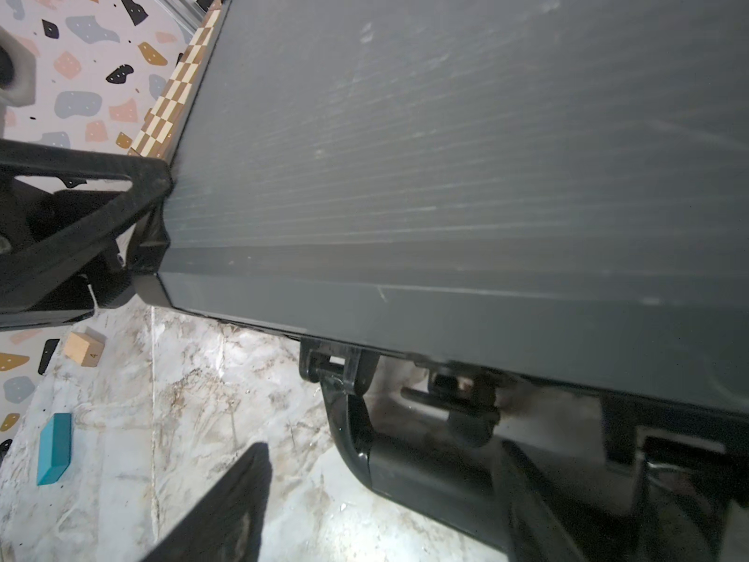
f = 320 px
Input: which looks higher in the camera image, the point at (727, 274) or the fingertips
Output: The point at (727, 274) is higher in the camera image.
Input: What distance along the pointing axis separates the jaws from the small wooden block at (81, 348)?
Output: Looking down the gripper's axis, the fingertips are behind the small wooden block at (81, 348) by 22.6 cm.
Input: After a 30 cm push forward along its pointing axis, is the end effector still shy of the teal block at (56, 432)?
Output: no
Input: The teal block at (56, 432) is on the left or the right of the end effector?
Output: For alignment with the teal block at (56, 432), the direction of travel is left.
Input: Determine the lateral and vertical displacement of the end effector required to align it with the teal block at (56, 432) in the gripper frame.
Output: The alignment correction needed for the teal block at (56, 432) in the tool frame is 35.3 cm to the left and 20.2 cm down.
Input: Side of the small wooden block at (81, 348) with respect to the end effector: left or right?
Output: With the gripper as reference, the small wooden block at (81, 348) sits to the left.
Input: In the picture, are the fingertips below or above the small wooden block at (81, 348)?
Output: In the picture, the fingertips are below the small wooden block at (81, 348).
